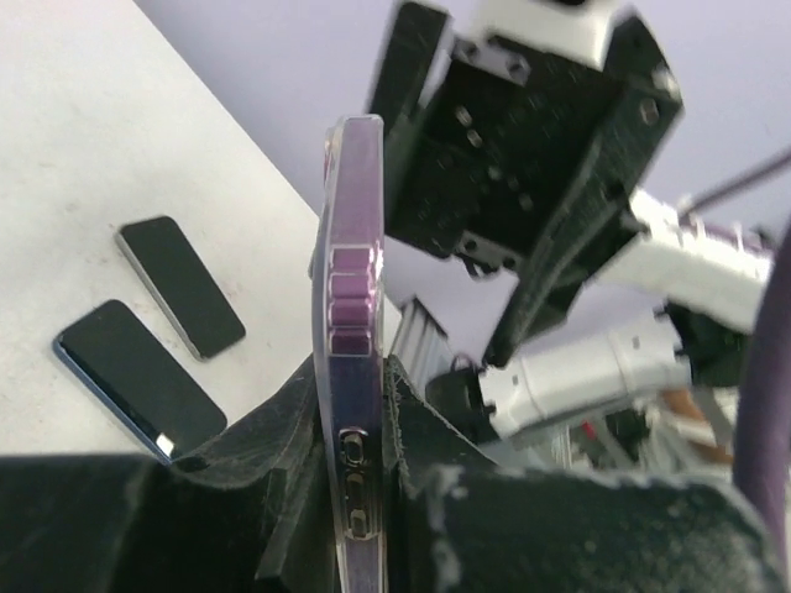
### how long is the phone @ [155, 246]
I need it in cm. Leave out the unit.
14.4

